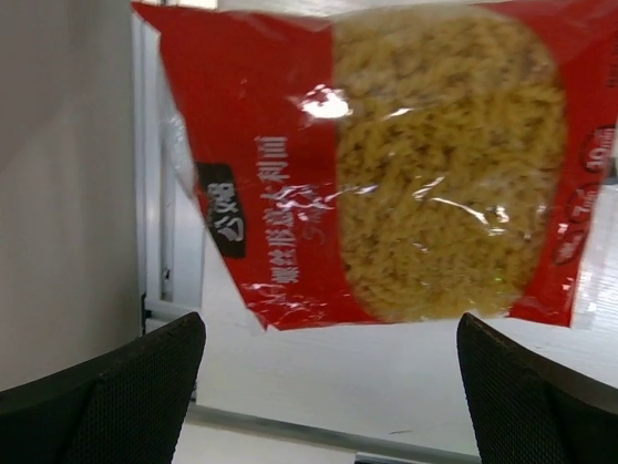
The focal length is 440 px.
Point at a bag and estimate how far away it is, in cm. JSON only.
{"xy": [401, 165], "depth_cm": 19.2}
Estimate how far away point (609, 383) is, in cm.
29.9
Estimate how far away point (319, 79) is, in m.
0.178
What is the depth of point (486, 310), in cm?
25.4
